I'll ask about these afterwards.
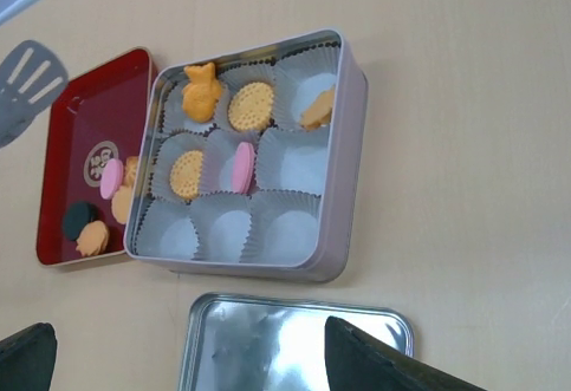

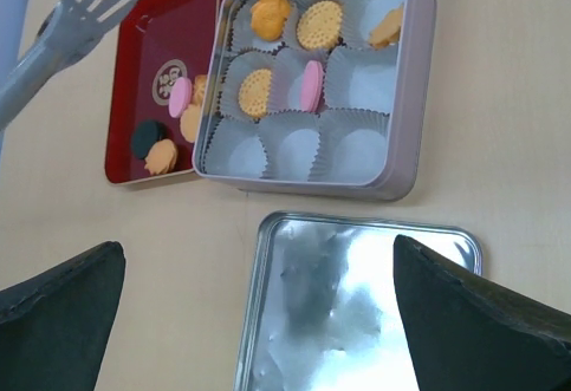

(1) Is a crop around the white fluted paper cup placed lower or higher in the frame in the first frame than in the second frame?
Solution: lower
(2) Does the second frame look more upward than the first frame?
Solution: no
